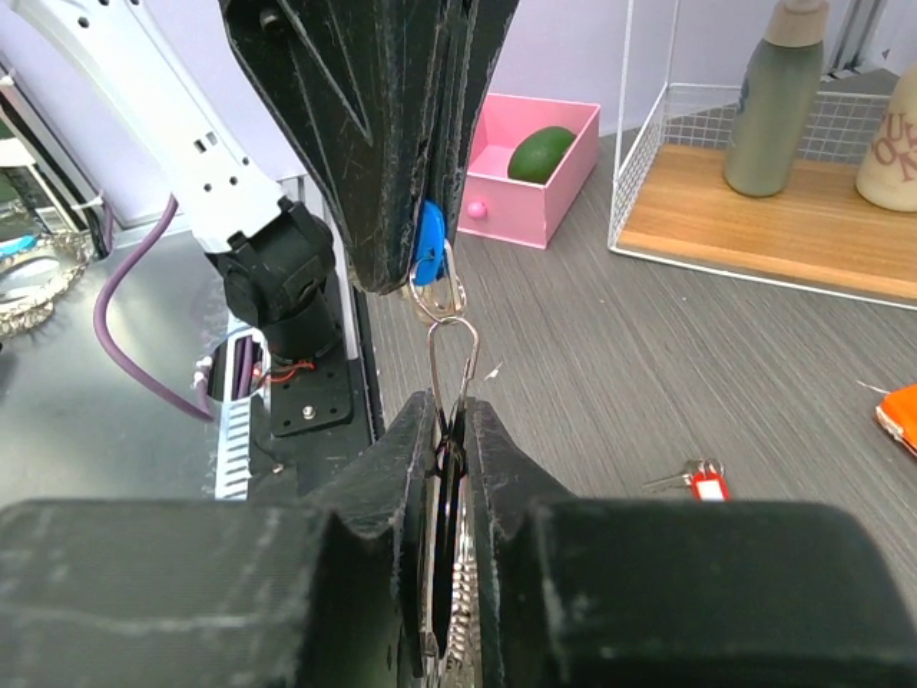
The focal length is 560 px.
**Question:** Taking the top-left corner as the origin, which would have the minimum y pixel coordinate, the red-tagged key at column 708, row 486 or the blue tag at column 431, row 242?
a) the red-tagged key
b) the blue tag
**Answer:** b

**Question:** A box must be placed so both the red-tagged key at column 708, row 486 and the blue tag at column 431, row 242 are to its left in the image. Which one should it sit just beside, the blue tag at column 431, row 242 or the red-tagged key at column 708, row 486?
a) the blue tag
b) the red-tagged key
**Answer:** b

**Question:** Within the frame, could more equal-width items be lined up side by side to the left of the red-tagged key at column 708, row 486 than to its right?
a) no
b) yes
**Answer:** b

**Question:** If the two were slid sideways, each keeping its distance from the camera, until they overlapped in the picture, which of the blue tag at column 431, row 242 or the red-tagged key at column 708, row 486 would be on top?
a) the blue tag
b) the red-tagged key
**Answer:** a

